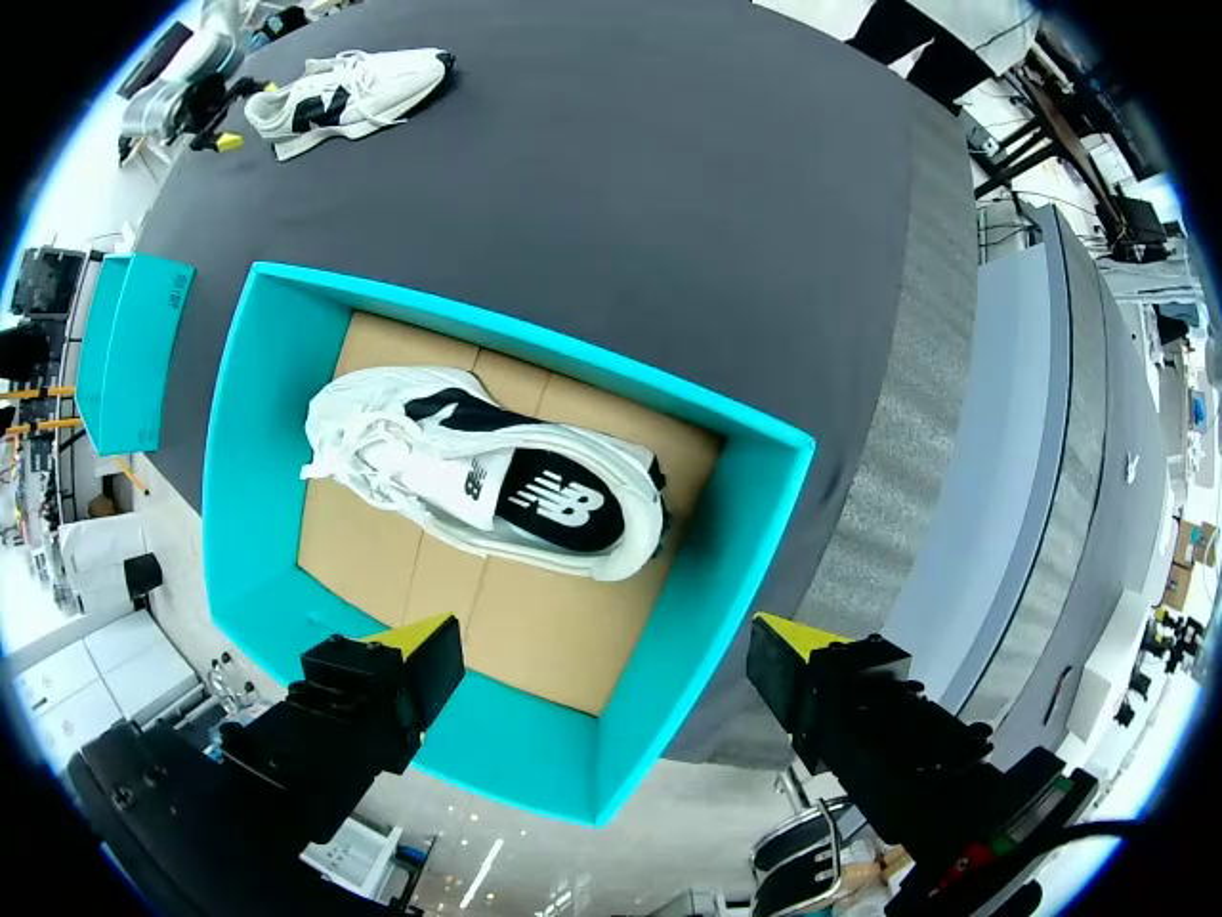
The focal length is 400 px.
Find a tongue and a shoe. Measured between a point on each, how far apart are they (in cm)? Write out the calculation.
Tongue: at (461, 486), depth ~ 22.4 cm
Shoe: at (499, 482), depth ~ 22.4 cm
Gap in the image plane ~ 2.4 cm
Depth gap = 22.4 - 22.4 = 0.0 cm
Straight-line distance = sqrt(gap in the image plane**2 + depth gap**2) = sqrt(2.4**2 + 0.0**2) = 2.4 cm
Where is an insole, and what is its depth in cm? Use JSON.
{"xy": [554, 497], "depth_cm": 26.7}
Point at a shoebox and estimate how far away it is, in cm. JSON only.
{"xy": [587, 669], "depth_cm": 33.3}
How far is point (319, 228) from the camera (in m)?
0.300
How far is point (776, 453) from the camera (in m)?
0.201
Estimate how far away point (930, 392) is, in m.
0.306
